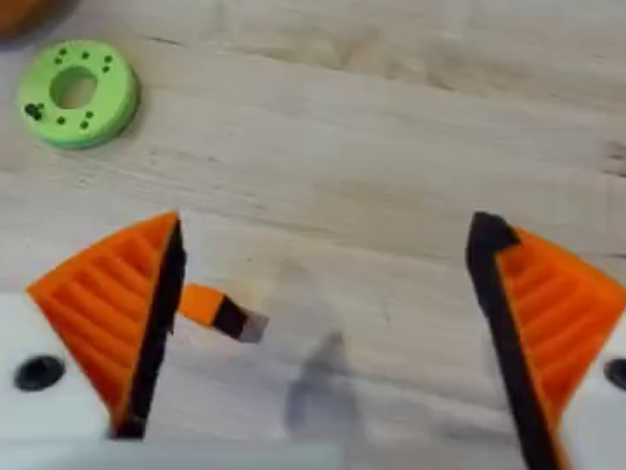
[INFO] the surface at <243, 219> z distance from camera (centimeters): 47
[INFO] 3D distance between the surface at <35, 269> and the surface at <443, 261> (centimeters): 29
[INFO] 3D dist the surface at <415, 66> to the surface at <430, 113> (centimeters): 4
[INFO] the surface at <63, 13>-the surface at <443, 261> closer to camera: surface at <443, 261>
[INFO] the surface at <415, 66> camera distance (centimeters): 49
